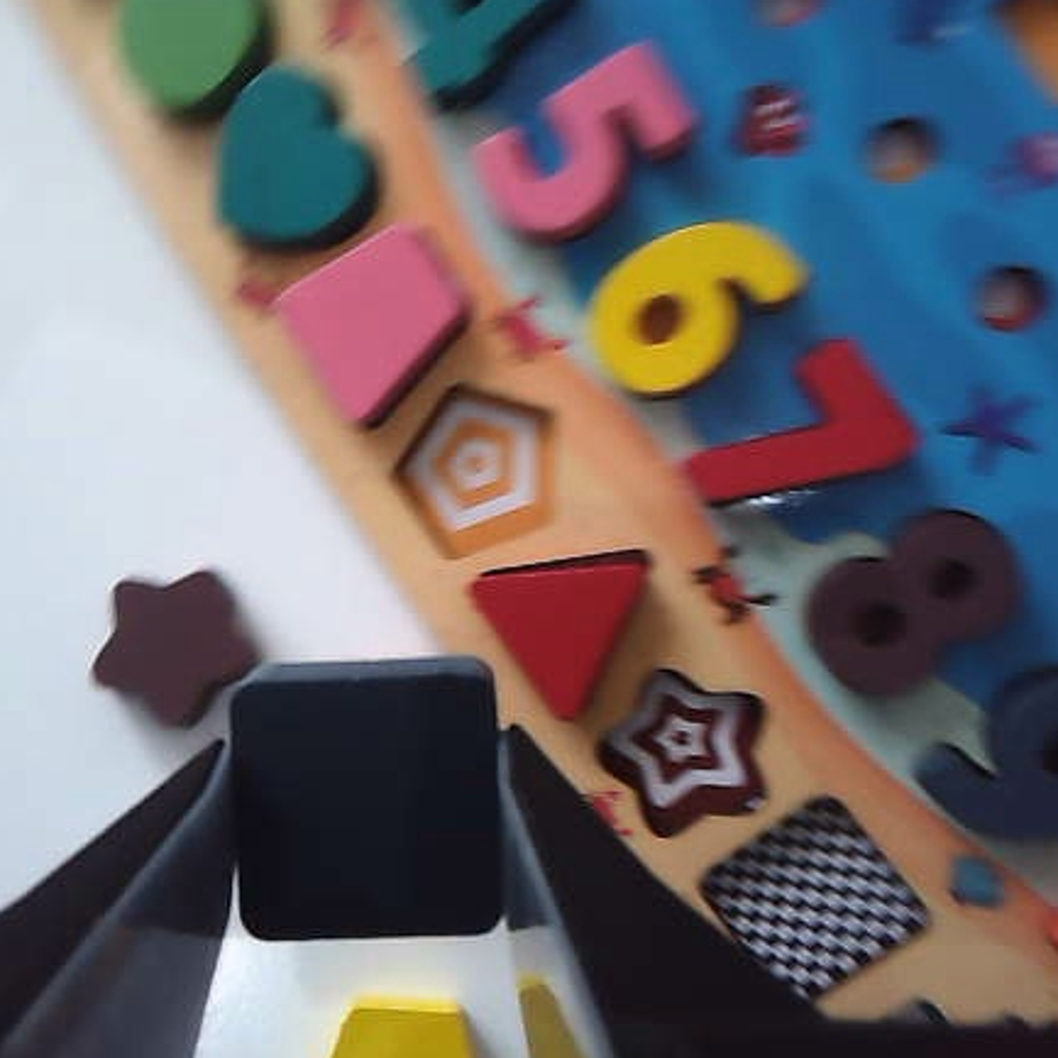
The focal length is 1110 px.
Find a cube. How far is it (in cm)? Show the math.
Location: (367, 797)
Opposite edges: (360, 663), (372, 936)
Size in the image = √((372 − 360)² + (936 − 663)²) = 273 px
True size ≈ 2.9 cm
Distance from the camera = focal length × true size / size in the image = 1110 × 2.9 / 273 = 11.8 cm
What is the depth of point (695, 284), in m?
0.23
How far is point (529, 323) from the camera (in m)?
0.24
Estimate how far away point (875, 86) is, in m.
0.22
